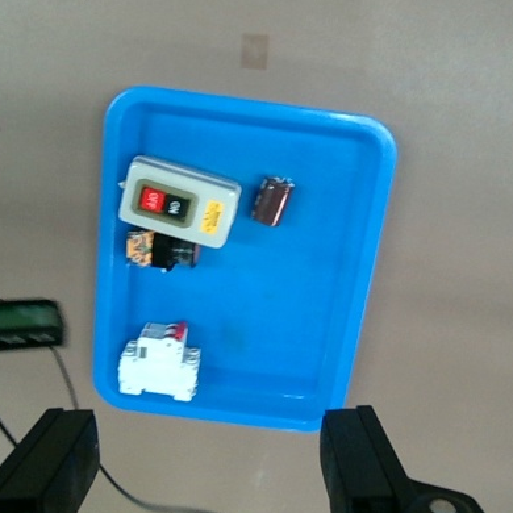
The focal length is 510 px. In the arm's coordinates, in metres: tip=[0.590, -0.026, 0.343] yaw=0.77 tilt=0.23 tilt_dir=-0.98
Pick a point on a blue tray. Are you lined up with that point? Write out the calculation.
Blue tray: pixel (271, 303)
Spot straight below the gripper: (245, 195)
Gap right in the picture ≈ 0.024 m
Gap up in the picture ≈ -0.116 m
Picture right, in the arm's axes = (cos(yaw), sin(yaw)) = (cos(0.77), sin(0.77)) = (0.718, 0.696)
Picture up, in the arm's axes = (-sin(yaw), cos(yaw)) = (-0.696, 0.718)
Move = gap right * picture right + gap up * picture up = 0.024 * (0.718, 0.696) + (-0.116) * (-0.696, 0.718) = (0.098, -0.067) m
Target = tip + move = (0.590, -0.026) + (0.098, -0.067) = (0.688, -0.093) m
Length of the move = sqrt(0.098^2 + (-0.067)^2) = 0.119 m
Lined up (within 0.02 m)? 0.119 >= 0.02, so no
